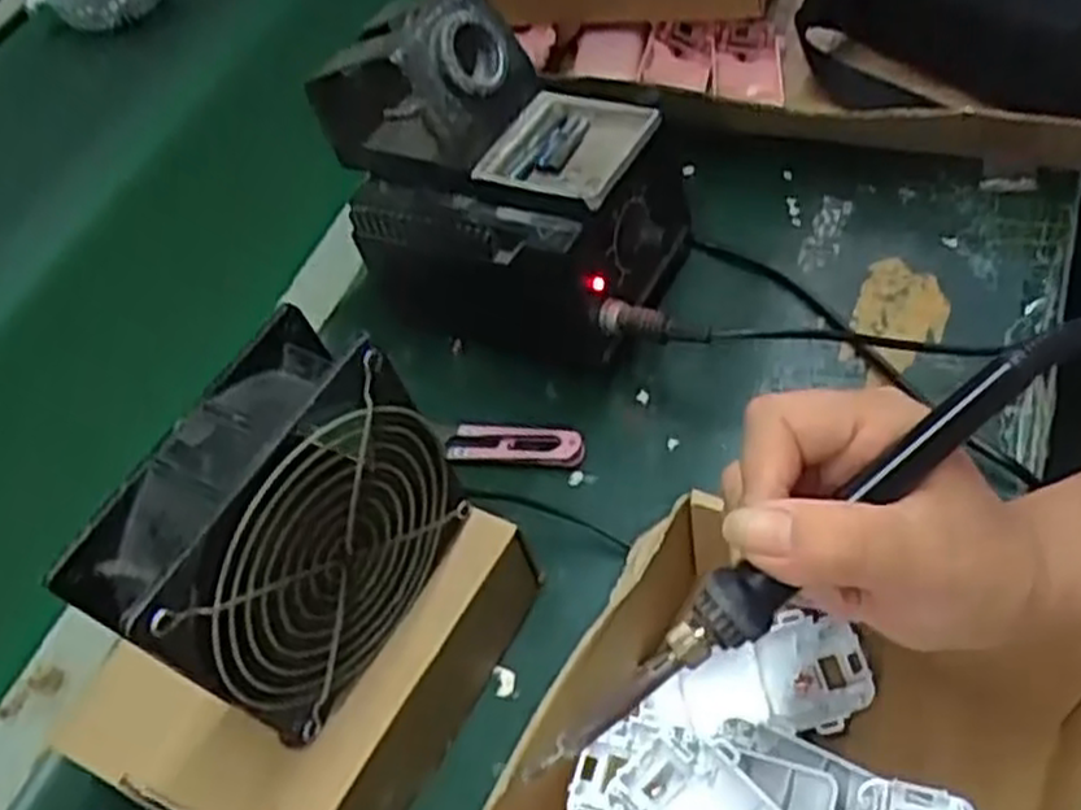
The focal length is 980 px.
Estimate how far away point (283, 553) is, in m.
0.333
